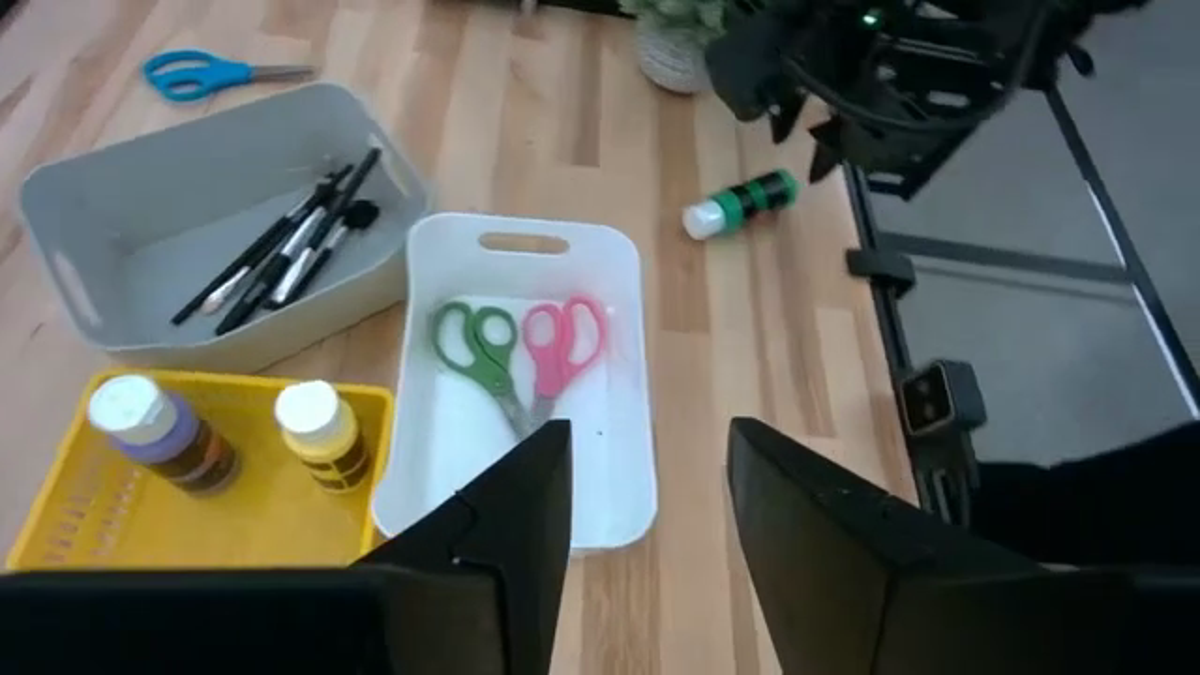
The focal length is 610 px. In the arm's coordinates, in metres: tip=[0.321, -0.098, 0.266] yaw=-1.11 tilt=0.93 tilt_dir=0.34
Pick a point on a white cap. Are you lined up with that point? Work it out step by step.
White cap: pixel (132, 409)
Going straight down, the gripper lands at: (550, 639)
Gap right in the image ≈ -0.195 m
Gap up in the image ≈ 0.075 m
Image right, in the arm's axes = (cos(yaw), sin(yaw)) = (cos(-1.11), sin(-1.11)) = (0.445, -0.896)
Image up, in the arm's axes = (-sin(yaw), cos(yaw)) = (0.896, 0.445)
Move = gap right × image right + gap up × image up = -0.195 × (0.445, -0.896) + 0.075 × (0.896, 0.445) = (-0.020, 0.208) m
Target = tip + move = (0.321, -0.098) + (-0.020, 0.208) = (0.301, 0.110) m
Length of the move = √((-0.020)² + 0.208²) = 0.209 m
Lined up (within 0.02 m)? 0.209 ≥ 0.02, so no
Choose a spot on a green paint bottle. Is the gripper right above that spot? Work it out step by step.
Green paint bottle: pixel (715, 216)
Going straight down, the gripper lands at: (550, 639)
Gap right in the image ≈ 0.113 m
Gap up in the image ≈ 0.297 m
Image right, in the arm's axes = (cos(yaw), sin(yaw)) = (cos(-1.11), sin(-1.11)) = (0.445, -0.896)
Image up, in the arm's axes = (-sin(yaw), cos(yaw)) = (0.896, 0.445)
Move = gap right × image right + gap up × image up = 0.113 × (0.445, -0.896) + 0.297 × (0.896, 0.445) = (0.316, 0.031) m
Target = tip + move = (0.321, -0.098) + (0.316, 0.031) = (0.637, -0.067) m
Length of the move = √(0.316² + 0.031²) = 0.318 m
Lined up (within 0.02 m)? 0.318 ≥ 0.02, so no
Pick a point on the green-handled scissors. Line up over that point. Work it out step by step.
Green-handled scissors: pixel (484, 368)
Going straight down, the gripper lands at: (550, 639)
Gap right in the image ≈ -0.052 m
Gap up in the image ≈ 0.161 m
Image right, in the arm's axes = (cos(yaw), sin(yaw)) = (cos(-1.11), sin(-1.11)) = (0.445, -0.896)
Image up, in the arm's axes = (-sin(yaw), cos(yaw)) = (0.896, 0.445)
Move = gap right × image right + gap up × image up = -0.052 × (0.445, -0.896) + 0.161 × (0.896, 0.445) = (0.121, 0.118) m
Target = tip + move = (0.321, -0.098) + (0.121, 0.118) = (0.442, 0.020) m
Length of the move = √(0.121² + 0.118²) = 0.169 m
Lined up to begin with (within 0.02 m)? 0.169 ≥ 0.02, so no
